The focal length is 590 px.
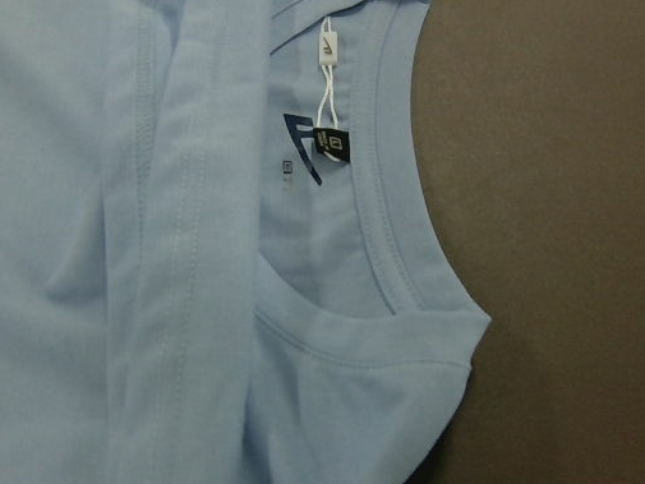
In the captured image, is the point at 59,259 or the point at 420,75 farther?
the point at 420,75

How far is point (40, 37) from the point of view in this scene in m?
0.281

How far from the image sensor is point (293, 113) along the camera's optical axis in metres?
0.250

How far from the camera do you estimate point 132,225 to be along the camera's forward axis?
22.4 centimetres

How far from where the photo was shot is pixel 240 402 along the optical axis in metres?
0.181

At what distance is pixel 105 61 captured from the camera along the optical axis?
0.271 metres

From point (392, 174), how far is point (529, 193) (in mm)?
52

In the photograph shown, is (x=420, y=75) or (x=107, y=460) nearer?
(x=107, y=460)

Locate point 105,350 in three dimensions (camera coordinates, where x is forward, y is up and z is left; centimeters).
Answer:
(20.5, -3.8, 7.6)

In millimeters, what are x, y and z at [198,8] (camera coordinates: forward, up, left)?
(277, 110, 58)

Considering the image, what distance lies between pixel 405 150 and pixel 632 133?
8.8cm

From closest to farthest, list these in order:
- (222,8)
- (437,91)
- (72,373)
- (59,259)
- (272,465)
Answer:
(272,465) → (72,373) → (59,259) → (437,91) → (222,8)

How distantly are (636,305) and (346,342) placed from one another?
0.325 feet

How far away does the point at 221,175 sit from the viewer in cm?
22.1

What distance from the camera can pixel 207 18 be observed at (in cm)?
27.2

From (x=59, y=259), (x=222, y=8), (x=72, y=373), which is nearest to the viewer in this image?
(x=72, y=373)

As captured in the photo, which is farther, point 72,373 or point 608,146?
point 608,146

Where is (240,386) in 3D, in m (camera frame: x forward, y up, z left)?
(0.183, -0.045, 0.025)

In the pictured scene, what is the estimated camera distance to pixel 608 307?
0.668 ft

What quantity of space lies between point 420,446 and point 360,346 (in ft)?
0.121

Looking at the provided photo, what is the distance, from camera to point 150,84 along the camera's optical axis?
26.1 cm

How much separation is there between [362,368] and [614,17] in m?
0.194

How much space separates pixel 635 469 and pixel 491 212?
96 millimetres
